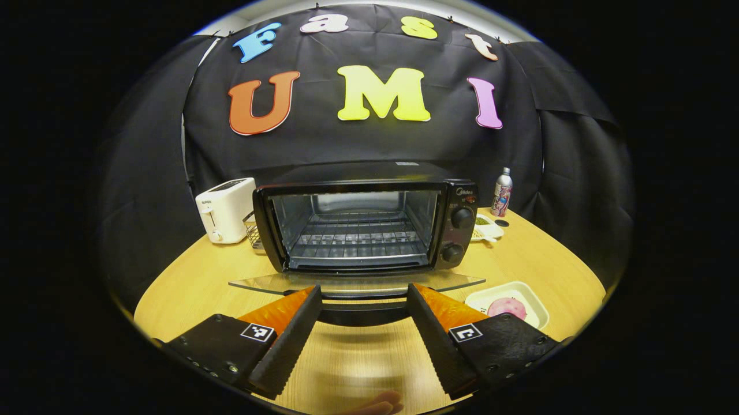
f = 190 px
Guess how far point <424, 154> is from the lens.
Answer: 56.3 cm.
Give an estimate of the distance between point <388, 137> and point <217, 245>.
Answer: 61.2 cm.
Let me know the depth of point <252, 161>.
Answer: 51.4 cm.
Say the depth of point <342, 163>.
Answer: 54.9 cm.
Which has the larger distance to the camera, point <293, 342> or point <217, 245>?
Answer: Point <217, 245>.
